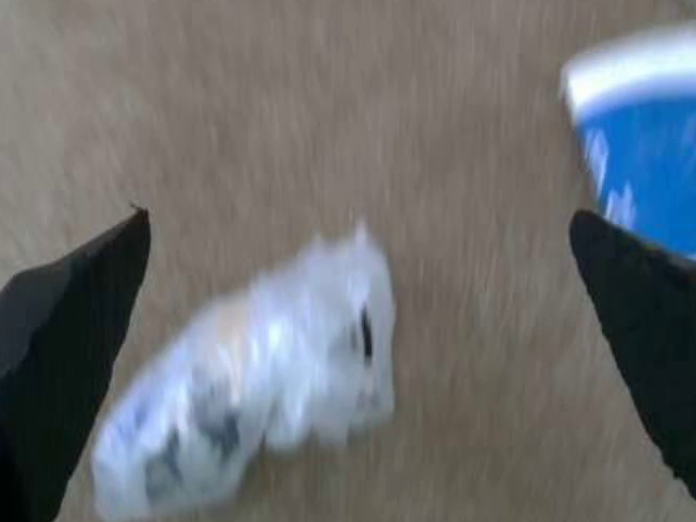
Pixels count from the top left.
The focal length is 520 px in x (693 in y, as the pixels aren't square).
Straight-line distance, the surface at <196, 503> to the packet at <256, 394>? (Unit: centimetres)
The direct distance between the surface at <196, 503> and the packet at <256, 394> works out to 5.4 centimetres.
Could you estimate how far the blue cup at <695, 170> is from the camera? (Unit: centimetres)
The blue cup at <695, 170> appears at a camera distance of 28.1 centimetres.
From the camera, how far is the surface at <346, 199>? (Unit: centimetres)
In this image, the depth of the surface at <346, 199> is roughly 31.4 centimetres.
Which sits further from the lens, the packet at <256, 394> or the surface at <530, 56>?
Depth comparison of the surface at <530, 56> and the packet at <256, 394>: the farther is the surface at <530, 56>.
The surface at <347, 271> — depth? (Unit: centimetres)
In this image, the depth of the surface at <347, 271> is roughly 25.0 centimetres.
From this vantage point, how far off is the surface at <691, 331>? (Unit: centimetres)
The surface at <691, 331> appears at a camera distance of 9.0 centimetres.
